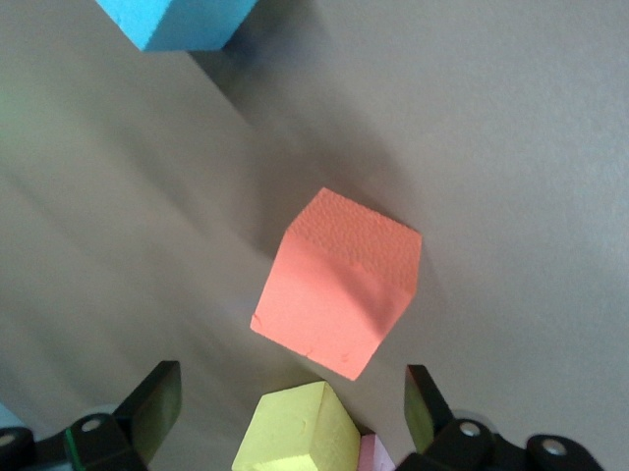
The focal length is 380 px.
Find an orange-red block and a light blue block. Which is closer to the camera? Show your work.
Orange-red block: pixel (339, 285), depth ≈ 16.3 cm
Light blue block: pixel (177, 20), depth ≈ 14.2 cm
Depths: 14.2 < 16.3
Closer: light blue block
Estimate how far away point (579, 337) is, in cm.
20.3
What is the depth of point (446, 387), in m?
0.244
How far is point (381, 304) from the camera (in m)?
0.161
